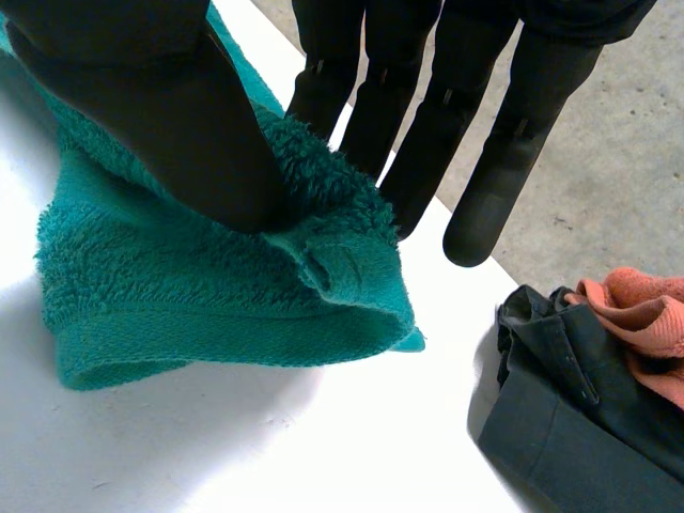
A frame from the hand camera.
Query: depth from camera for point (513, 265)
Tell me briefly.
Result: Roughly 650 mm from the viewpoint.
Query: Out of point (135, 445) and point (260, 431), which one is the farther away? Tell me briefly.
Result: Point (260, 431) is the farther one.
Query: Compute the depth of point (622, 300) in camera coordinates. Tell me briefly.
Result: 334 mm from the camera.
Query: Give the 3D distance separating point (681, 218) and point (260, 431). Tell me briefly.
Result: It's about 635 mm.
Query: Between point (633, 462) and point (673, 242), what's closest to the camera? Tell me briefly.
Result: Point (633, 462) is nearer the lens.
Query: What's the spatial distance between point (673, 242) and point (633, 462)? Tell me briefly.
Result: About 457 mm.
Query: Along the viewing direction, how far away is point (681, 218)? Tell me briefly.
Result: About 554 mm from the camera.
Query: Please determine how far apart point (135, 445) and point (513, 265) are. Tell me briefly.
Result: 621 mm or so.
